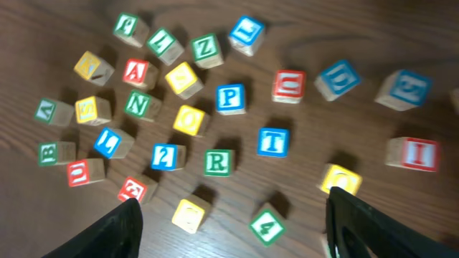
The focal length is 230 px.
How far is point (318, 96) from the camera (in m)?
0.278
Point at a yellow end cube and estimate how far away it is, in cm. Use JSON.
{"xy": [88, 64], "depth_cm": 31.0}
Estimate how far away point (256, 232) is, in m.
0.245
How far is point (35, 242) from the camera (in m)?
0.329
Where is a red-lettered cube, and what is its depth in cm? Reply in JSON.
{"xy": [290, 79], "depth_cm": 25.6}
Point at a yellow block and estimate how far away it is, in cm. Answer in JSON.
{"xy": [181, 77], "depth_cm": 28.2}
